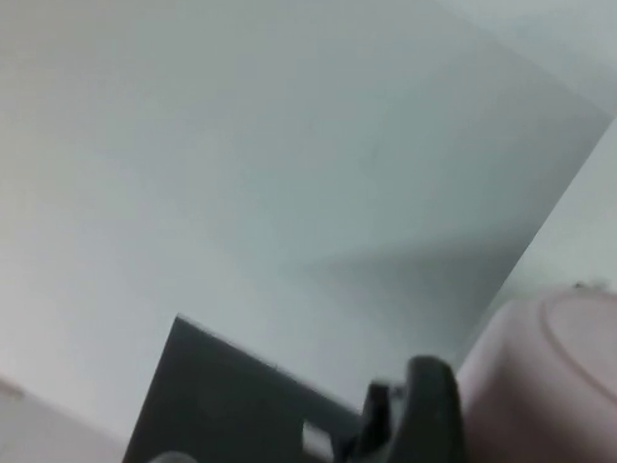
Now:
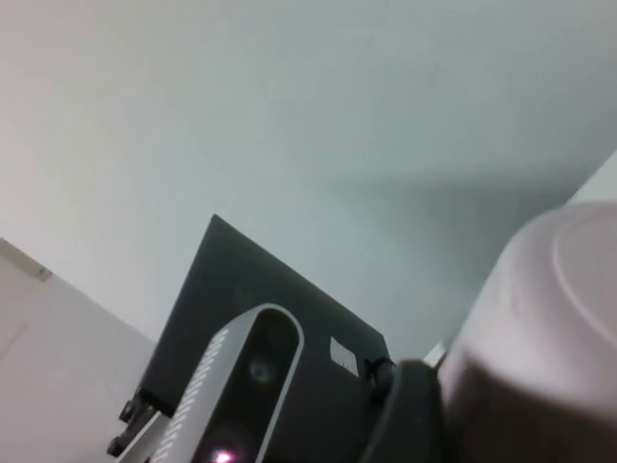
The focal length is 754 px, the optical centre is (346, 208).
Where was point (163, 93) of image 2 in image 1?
[111, 204]
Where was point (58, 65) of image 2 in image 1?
[5, 190]
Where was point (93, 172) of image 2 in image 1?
[50, 289]
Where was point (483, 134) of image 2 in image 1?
[426, 204]
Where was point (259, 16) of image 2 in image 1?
[196, 121]
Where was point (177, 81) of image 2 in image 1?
[124, 191]
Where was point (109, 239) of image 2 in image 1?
[73, 354]
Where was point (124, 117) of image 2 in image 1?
[75, 231]
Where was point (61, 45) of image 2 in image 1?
[7, 171]
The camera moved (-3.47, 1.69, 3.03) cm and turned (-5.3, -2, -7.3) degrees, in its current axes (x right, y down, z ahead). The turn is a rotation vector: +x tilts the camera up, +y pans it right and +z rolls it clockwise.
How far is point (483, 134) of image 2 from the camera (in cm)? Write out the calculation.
Same point in image 1: (426, 204)
Lens distortion: small
With the camera's turn undone = (426, 204) rotated by (5.3, 2, 7.3) degrees = (457, 146)
Disparity in x = 457 - 483 = -26 px
Pixels from centre = 457 - 346 = 111 px
Depth = (focal length * move right - pixels from centre * move ahead) / disparity = (754 * (-3.47) - 111 * 3.03) / (-26) = (-2616.38 - 336.33) / (-26) = -2952.71 / (-26) = 113.6 cm
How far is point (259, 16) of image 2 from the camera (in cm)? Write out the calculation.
Same point in image 1: (196, 121)
Lens distortion: small
With the camera's turn undone = (196, 121) rotated by (5.3, 2, 7.3) degrees = (238, 33)
Disparity in x = 238 - 259 = -21 px
Pixels from centre = 238 - 346 = -108 px
Depth = (focal length * move right - pixels from centre * move ahead) / disparity = (754 * (-3.47) - (-108) * 3.03) / (-21) = (-2616.38 - (-327.24)) / (-21) = -2289.14 / (-21) = 109.0 cm
